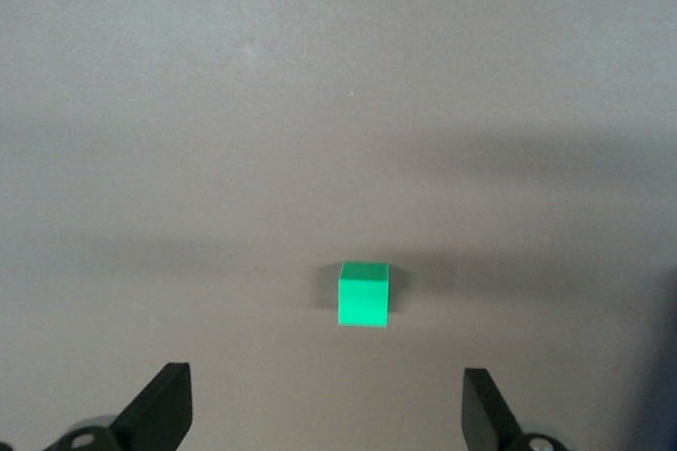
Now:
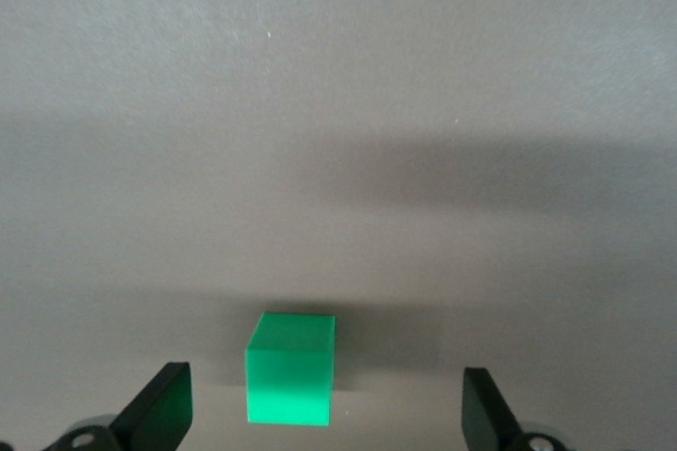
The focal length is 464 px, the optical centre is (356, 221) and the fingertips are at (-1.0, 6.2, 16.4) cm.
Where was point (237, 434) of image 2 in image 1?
[330, 332]
